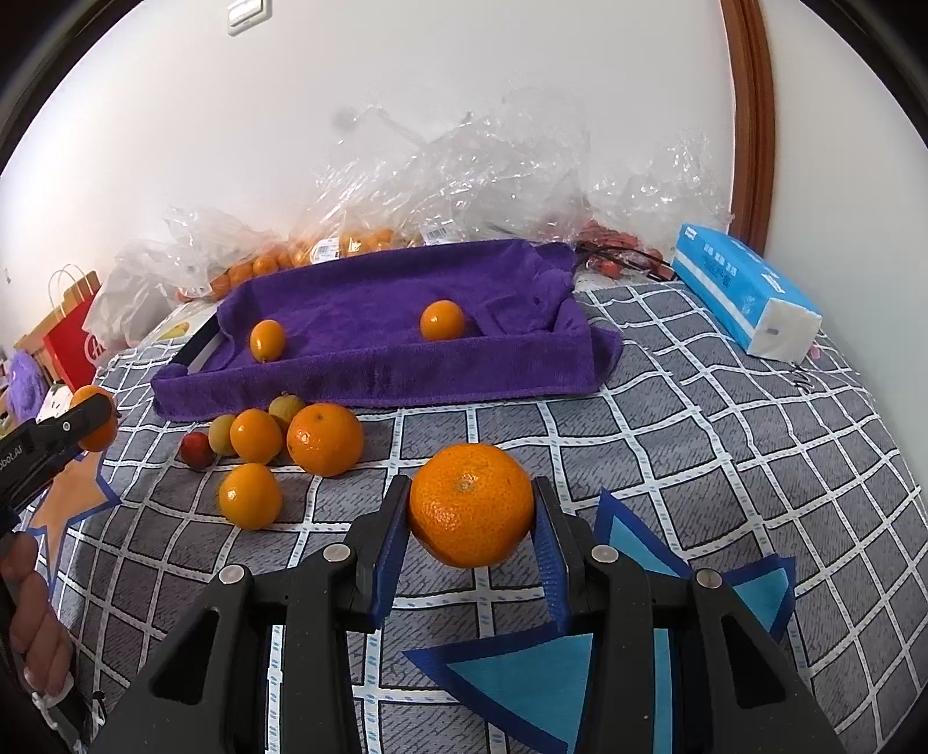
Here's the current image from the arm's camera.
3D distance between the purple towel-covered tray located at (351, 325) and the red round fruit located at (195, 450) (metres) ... 0.169
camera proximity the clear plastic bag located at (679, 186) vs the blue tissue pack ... blue tissue pack
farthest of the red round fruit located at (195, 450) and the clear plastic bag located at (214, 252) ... clear plastic bag
